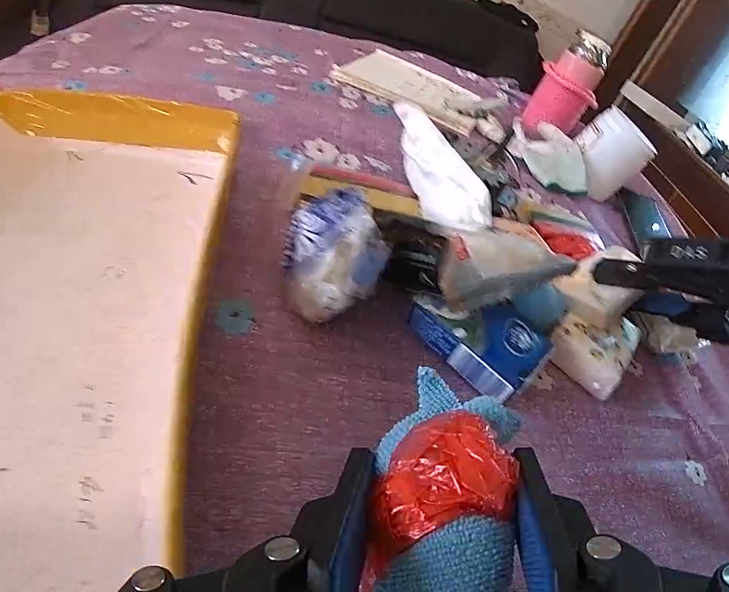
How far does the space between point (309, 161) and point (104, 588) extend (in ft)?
1.003

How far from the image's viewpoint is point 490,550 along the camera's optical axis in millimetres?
84

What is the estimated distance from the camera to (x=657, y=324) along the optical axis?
0.958 ft

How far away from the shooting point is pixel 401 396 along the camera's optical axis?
21.3 cm

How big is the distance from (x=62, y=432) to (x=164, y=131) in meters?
0.211

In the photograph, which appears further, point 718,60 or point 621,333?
point 718,60

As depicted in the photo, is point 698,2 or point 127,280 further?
point 698,2

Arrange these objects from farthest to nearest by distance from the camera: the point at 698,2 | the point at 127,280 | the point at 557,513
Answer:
the point at 698,2 → the point at 127,280 → the point at 557,513

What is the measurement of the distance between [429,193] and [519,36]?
1548 mm

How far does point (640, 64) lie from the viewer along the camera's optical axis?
130.7cm

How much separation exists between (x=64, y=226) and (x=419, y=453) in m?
0.230

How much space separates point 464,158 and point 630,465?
239mm

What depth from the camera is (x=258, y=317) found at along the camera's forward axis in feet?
0.726

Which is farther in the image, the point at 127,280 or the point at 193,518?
the point at 127,280

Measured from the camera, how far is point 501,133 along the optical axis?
0.517 metres

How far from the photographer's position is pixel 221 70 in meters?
0.441

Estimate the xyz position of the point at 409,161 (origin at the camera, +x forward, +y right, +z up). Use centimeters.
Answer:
(29.8, 2.8, 9.1)

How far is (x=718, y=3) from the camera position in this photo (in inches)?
37.78

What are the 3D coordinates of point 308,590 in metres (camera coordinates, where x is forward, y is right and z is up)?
(0.065, -0.011, -0.049)

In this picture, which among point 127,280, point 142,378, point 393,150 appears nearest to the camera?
point 142,378

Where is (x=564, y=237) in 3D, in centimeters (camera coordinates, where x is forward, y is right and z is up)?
(34.4, 16.0, 5.1)

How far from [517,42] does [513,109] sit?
1067mm

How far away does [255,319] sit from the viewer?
0.220 m
